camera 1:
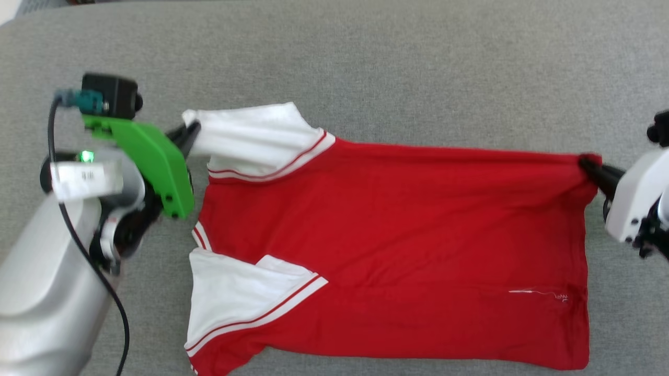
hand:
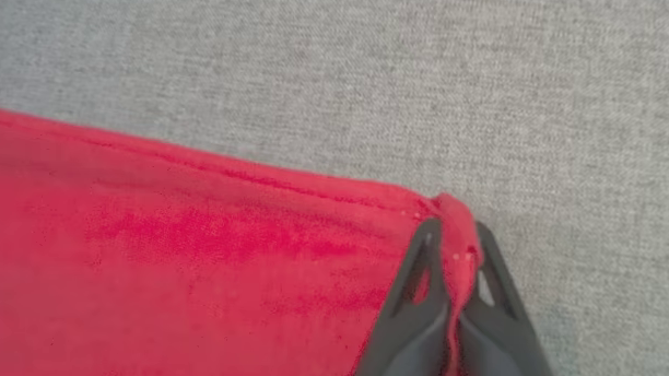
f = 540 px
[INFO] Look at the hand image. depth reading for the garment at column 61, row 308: 0.158 metres
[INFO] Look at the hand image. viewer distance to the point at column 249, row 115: 0.164 metres
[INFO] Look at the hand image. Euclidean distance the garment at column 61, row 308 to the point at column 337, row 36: 0.107 metres
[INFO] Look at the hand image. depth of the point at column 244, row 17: 0.173 metres
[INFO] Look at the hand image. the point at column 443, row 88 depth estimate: 0.147 metres
